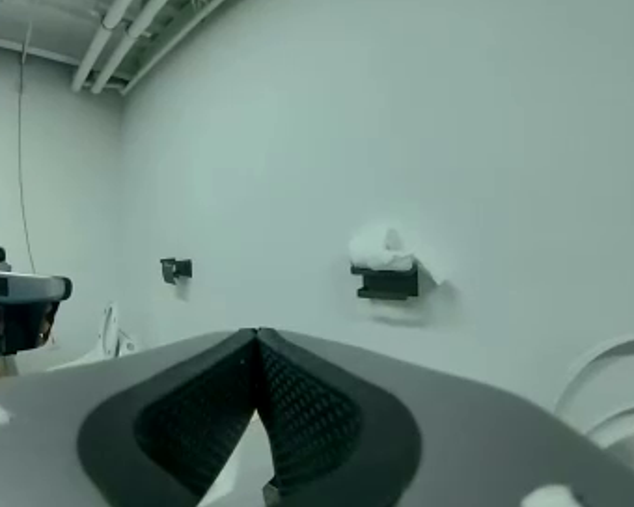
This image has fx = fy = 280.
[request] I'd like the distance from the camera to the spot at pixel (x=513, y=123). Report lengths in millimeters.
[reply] 626 millimeters
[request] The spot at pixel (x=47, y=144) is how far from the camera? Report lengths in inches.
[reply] 58.5 inches
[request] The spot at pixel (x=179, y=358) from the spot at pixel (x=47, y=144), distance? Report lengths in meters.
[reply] 2.610 meters
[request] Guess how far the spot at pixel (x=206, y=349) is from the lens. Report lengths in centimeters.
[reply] 9.1 centimeters
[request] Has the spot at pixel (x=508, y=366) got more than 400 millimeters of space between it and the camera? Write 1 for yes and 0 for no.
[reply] 1
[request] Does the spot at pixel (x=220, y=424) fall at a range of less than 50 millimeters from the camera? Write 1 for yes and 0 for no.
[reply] 0
